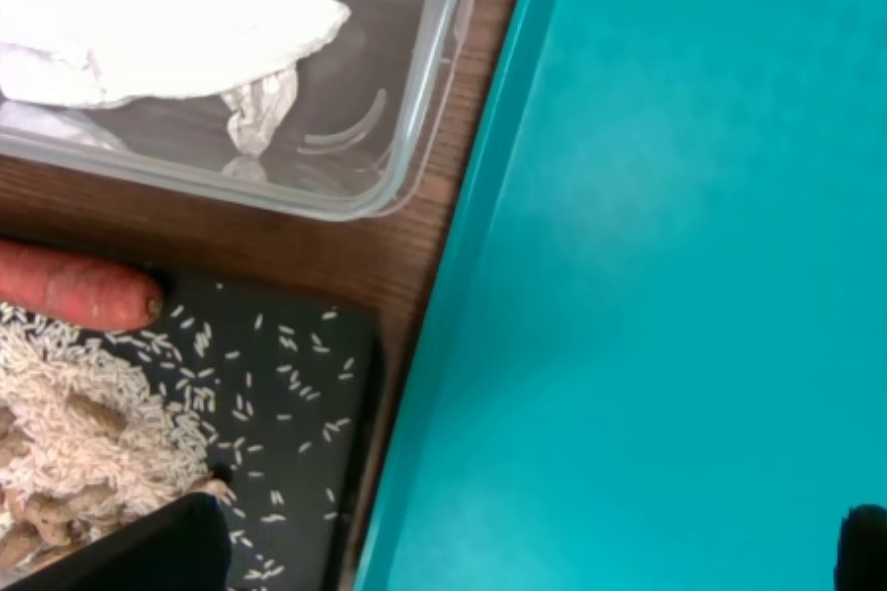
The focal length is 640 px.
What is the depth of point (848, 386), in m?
0.320
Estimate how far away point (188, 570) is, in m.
0.085
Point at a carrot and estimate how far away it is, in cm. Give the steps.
Pixel: (87, 291)
Endpoints: (21, 307), (36, 247)
Size in pixels = sqrt((36 - 21)^2 + (307 - 247)^2) = 62 px
True size ≈ 2.4 cm
Distance = focal length * true size / size in pixels = 640 * 2.4 / 62 = 24.8 cm
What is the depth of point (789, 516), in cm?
33.1
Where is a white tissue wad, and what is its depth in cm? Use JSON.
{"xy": [109, 24], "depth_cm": 21.9}
